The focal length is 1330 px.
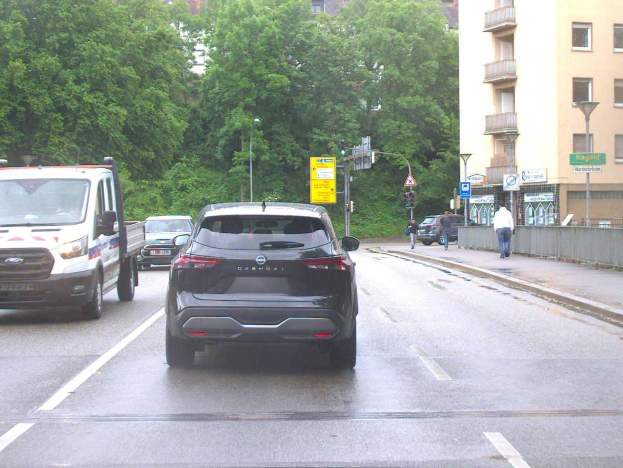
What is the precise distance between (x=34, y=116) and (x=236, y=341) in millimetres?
56188

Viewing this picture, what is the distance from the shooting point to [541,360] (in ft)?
45.6

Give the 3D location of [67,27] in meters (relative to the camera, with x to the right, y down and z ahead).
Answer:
(-12.77, -10.73, 69.75)

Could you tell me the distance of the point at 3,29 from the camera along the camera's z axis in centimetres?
6737

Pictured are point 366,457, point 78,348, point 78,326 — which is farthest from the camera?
point 78,326

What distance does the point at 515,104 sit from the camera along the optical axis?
74.6m

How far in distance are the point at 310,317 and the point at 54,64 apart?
2218 inches

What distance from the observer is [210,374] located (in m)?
11.8

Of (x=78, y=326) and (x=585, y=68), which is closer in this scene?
(x=78, y=326)

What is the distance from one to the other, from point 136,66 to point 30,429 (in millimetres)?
61320

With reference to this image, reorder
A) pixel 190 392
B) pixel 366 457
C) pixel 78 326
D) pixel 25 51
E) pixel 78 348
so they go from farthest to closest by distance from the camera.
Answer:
1. pixel 25 51
2. pixel 78 326
3. pixel 78 348
4. pixel 190 392
5. pixel 366 457

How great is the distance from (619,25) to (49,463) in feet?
212

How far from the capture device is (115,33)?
68616mm

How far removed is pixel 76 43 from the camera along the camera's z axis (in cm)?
7024

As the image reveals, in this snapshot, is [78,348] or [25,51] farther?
[25,51]

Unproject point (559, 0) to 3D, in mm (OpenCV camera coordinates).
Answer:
(12866, -11983, 69199)

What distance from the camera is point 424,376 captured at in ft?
40.9

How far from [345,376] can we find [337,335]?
0.51 m

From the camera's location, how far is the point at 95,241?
61.3 feet

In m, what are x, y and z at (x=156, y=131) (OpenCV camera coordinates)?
(-8.13, -5.34, 69.95)

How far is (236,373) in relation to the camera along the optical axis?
12.1 metres

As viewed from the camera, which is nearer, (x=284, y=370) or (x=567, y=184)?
(x=284, y=370)

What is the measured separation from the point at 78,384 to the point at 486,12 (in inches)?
2664
